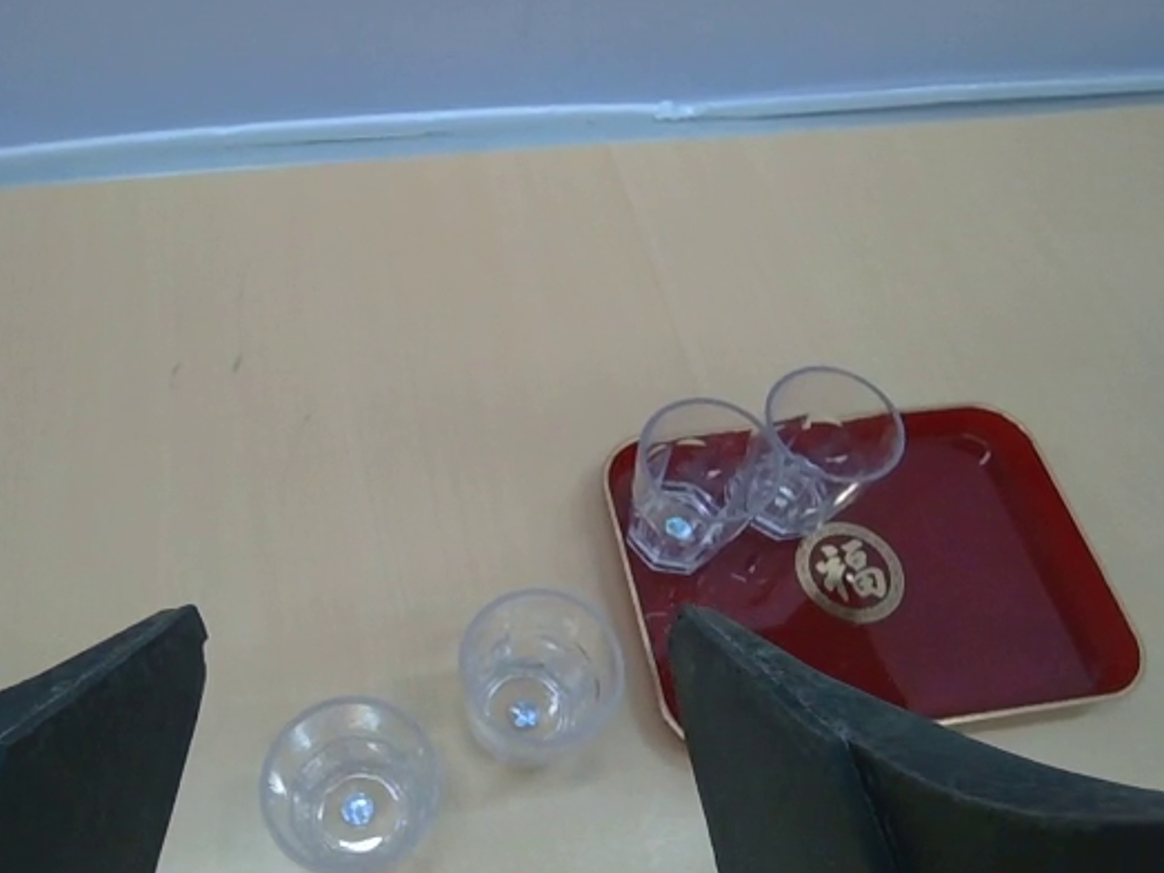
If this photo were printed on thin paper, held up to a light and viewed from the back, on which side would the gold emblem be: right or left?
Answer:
left
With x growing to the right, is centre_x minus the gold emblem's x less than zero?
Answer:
yes
